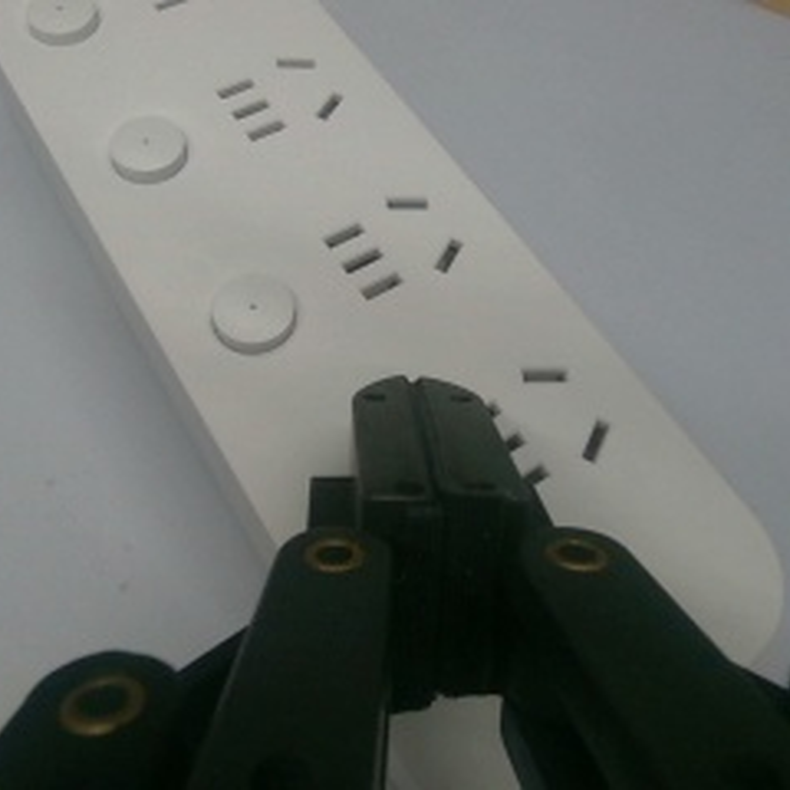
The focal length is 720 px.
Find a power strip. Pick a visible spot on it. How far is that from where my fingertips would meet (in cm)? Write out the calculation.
Where the fingertips would meet: pixel (388, 436), depth: about 11.2 cm
Power strip: pixel (311, 255), depth: about 13.2 cm
Forward = object depth - fingertip depth = 13.2 - 11.2 = 2.0 cm
Right of the fingertips: about -1.3 cm
Down from the fingertips: about -3.2 cm
Distance = sqrt(forward^2 + right^2 + down^2) = sqrt(2.0^2 + (-1.3)^2 + (-3.2)^2) = 4.0 cm
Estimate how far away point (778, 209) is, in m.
0.183
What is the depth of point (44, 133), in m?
0.140
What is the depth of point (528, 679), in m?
0.070
